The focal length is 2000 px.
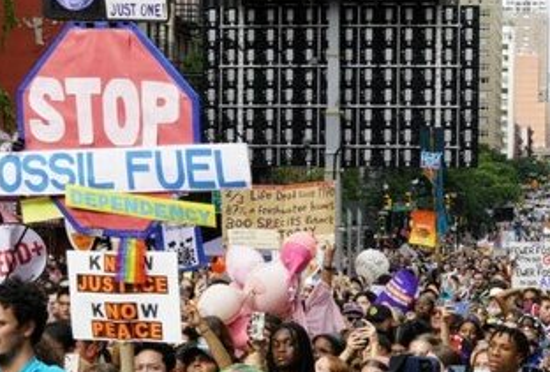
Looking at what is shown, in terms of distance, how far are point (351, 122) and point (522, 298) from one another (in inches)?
364

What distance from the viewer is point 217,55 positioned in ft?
113

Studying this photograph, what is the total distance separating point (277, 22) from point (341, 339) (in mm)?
20707

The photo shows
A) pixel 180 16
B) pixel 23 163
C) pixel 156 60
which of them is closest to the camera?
pixel 23 163

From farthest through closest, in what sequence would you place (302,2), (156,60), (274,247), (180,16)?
1. (180,16)
2. (302,2)
3. (274,247)
4. (156,60)

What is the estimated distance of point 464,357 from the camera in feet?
51.2

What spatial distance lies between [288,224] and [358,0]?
12.6 meters

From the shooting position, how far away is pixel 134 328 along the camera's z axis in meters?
9.74

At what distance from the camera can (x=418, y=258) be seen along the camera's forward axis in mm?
56391

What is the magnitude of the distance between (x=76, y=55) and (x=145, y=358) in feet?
13.3

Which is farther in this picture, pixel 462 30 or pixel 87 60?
pixel 462 30

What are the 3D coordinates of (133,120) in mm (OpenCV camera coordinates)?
(-972, -447, 13736)

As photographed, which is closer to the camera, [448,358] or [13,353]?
[13,353]

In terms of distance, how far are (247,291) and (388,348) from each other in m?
1.85

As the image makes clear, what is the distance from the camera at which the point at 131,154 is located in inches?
452

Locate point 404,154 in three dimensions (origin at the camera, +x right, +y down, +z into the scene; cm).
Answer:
(223, -55, 3434)

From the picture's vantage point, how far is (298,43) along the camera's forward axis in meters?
34.2

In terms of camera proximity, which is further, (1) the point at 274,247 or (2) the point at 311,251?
(1) the point at 274,247

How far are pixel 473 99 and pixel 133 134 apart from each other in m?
20.6

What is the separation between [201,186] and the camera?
11496mm

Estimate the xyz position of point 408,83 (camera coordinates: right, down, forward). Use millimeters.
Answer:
(2270, -1744, 34089)

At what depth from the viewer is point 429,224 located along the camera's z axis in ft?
131

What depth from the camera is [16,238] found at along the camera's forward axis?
15.4 metres
